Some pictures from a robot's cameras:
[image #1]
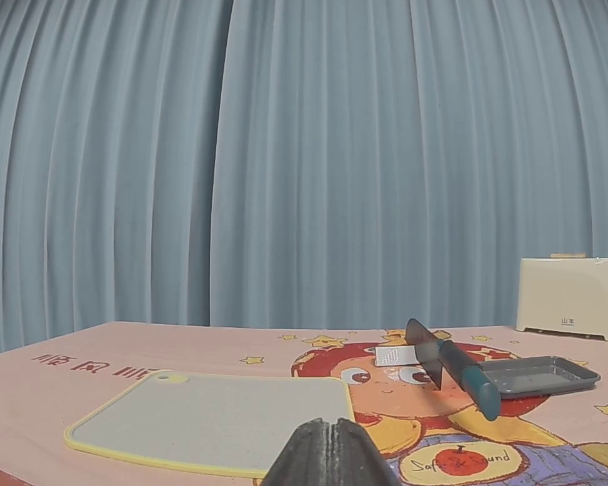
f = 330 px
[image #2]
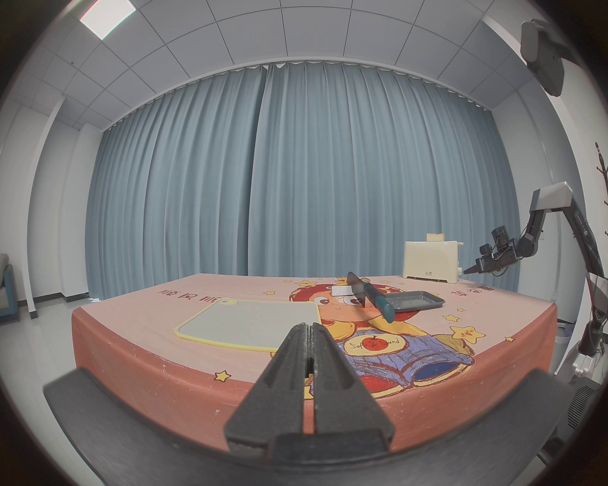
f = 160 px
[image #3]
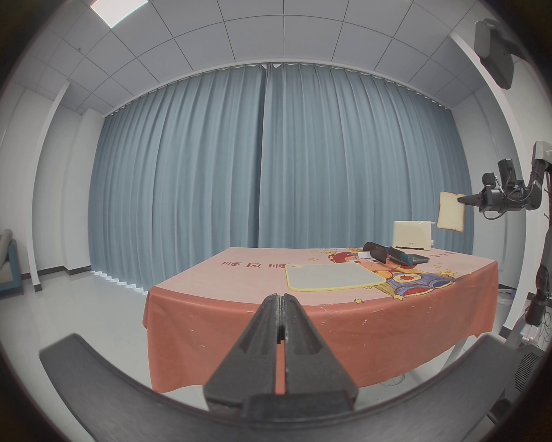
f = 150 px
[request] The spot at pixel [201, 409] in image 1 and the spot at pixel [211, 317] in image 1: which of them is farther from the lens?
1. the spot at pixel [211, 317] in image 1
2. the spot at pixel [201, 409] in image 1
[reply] 1
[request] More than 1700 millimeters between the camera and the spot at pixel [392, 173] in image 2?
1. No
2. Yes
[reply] 1
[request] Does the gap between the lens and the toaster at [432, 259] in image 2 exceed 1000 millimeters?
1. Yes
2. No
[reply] 2
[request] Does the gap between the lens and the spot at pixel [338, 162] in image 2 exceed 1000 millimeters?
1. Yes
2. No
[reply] 1
